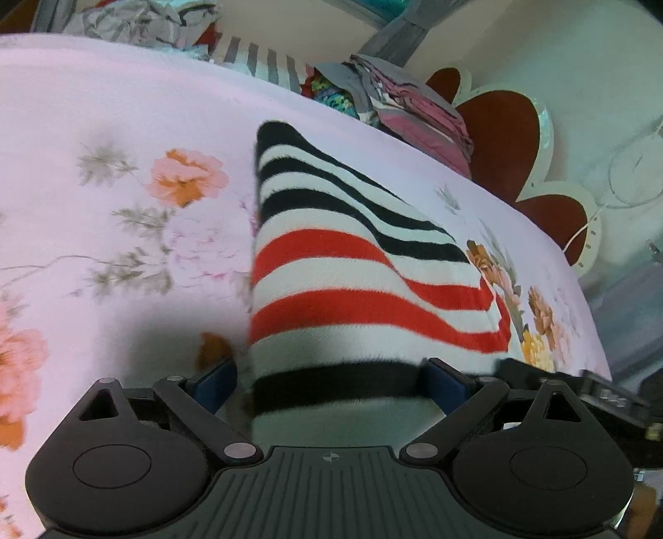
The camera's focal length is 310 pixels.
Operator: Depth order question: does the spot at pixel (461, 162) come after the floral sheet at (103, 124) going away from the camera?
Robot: Yes
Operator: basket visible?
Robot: No
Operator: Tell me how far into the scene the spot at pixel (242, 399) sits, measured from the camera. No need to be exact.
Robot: It's about 15 centimetres away.
